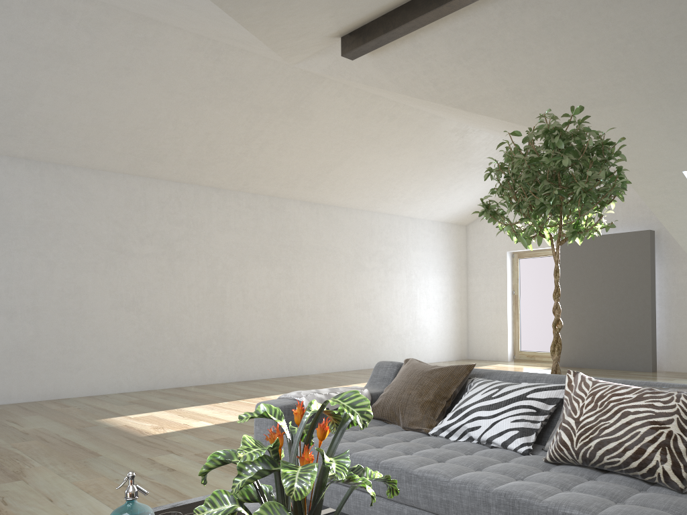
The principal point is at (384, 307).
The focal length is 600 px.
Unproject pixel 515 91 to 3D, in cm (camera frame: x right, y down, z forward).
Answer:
(131, -216, 596)

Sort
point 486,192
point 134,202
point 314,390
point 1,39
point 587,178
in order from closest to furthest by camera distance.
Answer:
point 587,178, point 314,390, point 1,39, point 134,202, point 486,192

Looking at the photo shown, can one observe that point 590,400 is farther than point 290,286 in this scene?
No

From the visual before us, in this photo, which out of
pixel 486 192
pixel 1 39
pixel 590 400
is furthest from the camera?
pixel 486 192

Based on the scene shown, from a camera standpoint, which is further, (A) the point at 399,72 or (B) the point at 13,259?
(B) the point at 13,259

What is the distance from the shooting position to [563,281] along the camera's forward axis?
34.2 feet

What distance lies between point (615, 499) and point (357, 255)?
8.66 meters

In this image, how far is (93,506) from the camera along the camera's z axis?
3.04m

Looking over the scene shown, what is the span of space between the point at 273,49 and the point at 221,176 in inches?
119

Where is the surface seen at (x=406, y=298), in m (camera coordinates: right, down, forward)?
(0.41, -0.15, 11.09)

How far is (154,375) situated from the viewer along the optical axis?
25.5 ft

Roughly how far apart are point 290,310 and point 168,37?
14.7 feet

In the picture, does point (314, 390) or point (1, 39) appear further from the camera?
point (1, 39)

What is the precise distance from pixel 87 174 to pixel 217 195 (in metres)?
1.73

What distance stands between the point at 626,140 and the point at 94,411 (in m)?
6.17

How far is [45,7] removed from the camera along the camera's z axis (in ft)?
16.6

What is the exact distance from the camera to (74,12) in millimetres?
5168

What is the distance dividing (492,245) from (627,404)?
1007 centimetres

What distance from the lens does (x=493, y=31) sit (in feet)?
17.3

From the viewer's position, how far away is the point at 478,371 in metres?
2.99

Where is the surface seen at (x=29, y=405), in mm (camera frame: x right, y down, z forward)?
(-3887, 1079, 6521)

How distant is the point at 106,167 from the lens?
733cm

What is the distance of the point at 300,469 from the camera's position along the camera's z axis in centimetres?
118
